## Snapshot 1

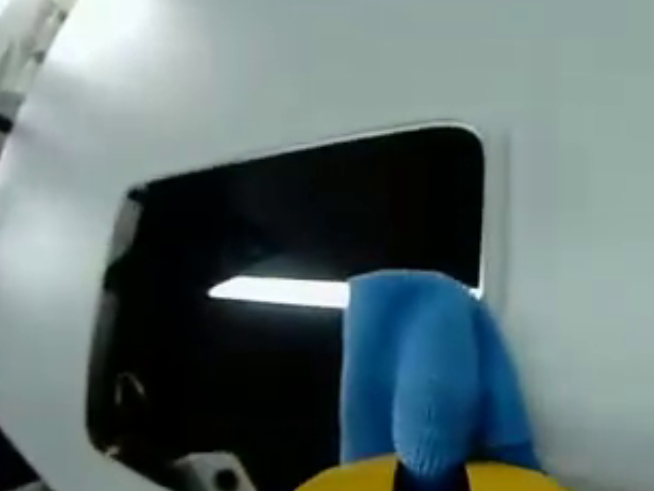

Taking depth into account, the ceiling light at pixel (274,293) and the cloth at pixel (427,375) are 8.5 centimeters apart.
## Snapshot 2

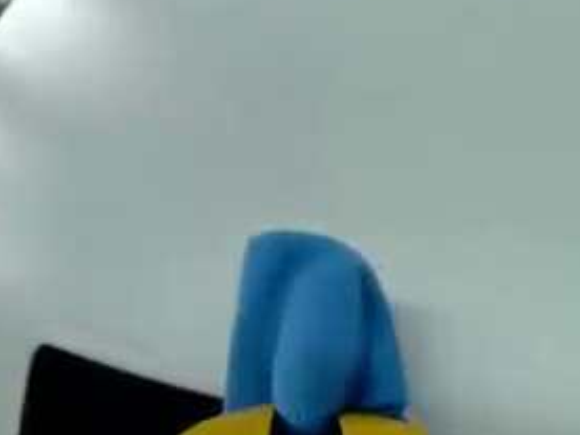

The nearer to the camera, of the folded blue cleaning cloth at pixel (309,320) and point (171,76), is the folded blue cleaning cloth at pixel (309,320).
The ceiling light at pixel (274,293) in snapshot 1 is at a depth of 18.0 centimeters.
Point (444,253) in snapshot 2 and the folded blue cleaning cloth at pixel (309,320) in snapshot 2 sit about 8.8 centimeters from each other.
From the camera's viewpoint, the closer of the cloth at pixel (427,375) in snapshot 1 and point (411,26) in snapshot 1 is the cloth at pixel (427,375) in snapshot 1.
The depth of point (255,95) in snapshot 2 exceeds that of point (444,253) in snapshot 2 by 8.2 centimeters.
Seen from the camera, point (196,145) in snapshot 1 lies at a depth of 25.1 centimeters.
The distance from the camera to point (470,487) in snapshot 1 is 8.6 centimeters.
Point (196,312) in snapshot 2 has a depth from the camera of 22.0 centimeters.
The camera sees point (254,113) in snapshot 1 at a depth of 23.0 centimeters.
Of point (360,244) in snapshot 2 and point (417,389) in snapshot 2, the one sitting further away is point (360,244) in snapshot 2.
